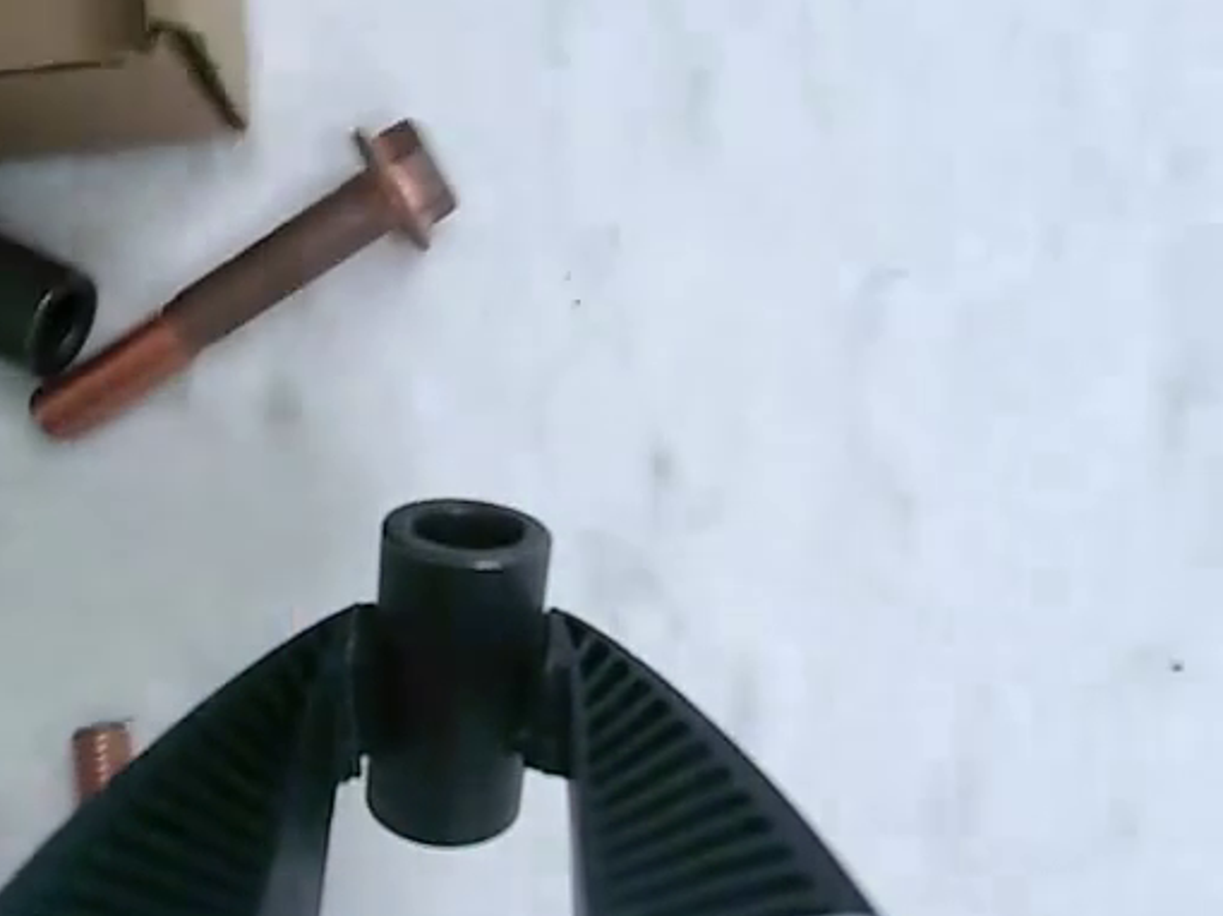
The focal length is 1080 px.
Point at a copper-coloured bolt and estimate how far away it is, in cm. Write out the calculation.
Location: (250, 279)
Endpoints: (41, 382), (436, 165)
Size in pixels = √((436 - 41)² + (382 - 165)²) = 451 px
Actual size ≈ 7.1 cm
Depth = focal length × actual size / size in pixels = 1080 × 7.1 / 451 = 17.0 cm
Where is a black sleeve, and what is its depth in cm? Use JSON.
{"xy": [456, 658], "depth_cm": 12.1}
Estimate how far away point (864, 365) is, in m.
0.170
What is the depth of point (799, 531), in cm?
17.1
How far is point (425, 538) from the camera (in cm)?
13.0
